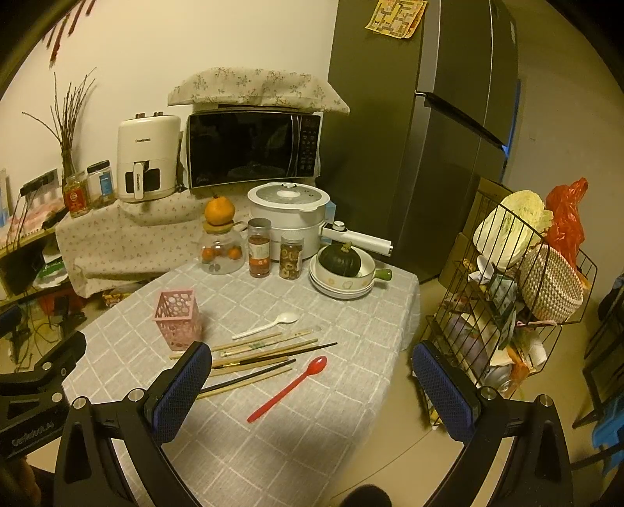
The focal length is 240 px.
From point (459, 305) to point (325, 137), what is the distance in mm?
931

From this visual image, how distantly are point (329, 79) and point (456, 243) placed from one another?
3.298 feet

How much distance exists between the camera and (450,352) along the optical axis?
53.1cm

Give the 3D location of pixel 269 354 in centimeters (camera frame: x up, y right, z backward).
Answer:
(-15.4, -8.4, -43.7)

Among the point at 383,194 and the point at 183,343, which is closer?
the point at 183,343

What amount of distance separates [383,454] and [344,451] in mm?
322

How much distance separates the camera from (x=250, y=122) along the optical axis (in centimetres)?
62.1

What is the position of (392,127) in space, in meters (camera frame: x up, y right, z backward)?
(0.503, 0.269, -0.681)

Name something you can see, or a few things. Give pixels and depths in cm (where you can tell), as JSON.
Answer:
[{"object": "red spoon", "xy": [289, 387], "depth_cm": 38.7}, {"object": "wire rack", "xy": [518, 296]}]

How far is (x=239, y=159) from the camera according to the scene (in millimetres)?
682

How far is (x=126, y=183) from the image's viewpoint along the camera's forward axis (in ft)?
1.875

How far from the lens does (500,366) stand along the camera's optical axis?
1.093 feet

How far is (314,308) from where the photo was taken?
1.833 feet

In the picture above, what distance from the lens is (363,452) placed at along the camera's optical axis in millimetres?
503

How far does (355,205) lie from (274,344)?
0.697 metres

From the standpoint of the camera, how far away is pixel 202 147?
0.598 meters

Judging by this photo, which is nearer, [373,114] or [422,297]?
[373,114]

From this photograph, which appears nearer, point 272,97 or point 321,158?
point 272,97
